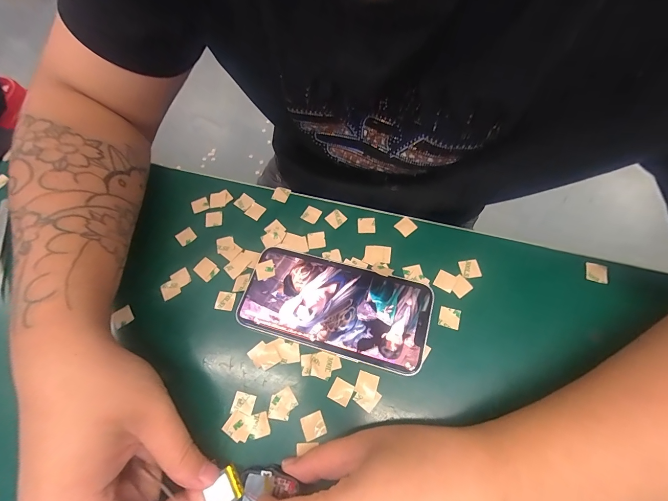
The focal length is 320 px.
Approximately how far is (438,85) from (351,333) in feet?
0.582

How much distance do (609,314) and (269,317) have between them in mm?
259

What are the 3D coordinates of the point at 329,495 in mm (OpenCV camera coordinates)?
(-2, 115, 149)

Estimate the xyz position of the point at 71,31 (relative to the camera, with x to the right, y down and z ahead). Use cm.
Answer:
(-19.9, -16.6, 24.1)

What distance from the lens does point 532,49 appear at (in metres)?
0.160

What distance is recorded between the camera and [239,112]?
1.386 meters

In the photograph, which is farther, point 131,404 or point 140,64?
point 140,64

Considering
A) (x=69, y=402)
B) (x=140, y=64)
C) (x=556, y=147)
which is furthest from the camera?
(x=140, y=64)

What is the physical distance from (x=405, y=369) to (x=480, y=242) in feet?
0.425

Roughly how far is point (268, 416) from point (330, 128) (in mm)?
237

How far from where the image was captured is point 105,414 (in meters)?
0.161

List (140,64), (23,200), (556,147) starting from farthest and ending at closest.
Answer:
(140,64) > (23,200) > (556,147)

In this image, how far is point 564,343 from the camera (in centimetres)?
23.8

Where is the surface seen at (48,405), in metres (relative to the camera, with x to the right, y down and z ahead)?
(-0.146, 0.079, 0.163)

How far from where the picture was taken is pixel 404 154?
0.842ft

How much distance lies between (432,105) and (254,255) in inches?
7.16

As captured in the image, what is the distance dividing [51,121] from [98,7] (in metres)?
0.090

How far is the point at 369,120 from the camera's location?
0.260 m

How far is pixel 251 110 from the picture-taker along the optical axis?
53.83 inches

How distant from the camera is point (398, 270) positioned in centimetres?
26.5

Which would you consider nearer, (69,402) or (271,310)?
(69,402)

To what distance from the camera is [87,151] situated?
9.65 inches

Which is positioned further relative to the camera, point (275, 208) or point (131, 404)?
point (275, 208)
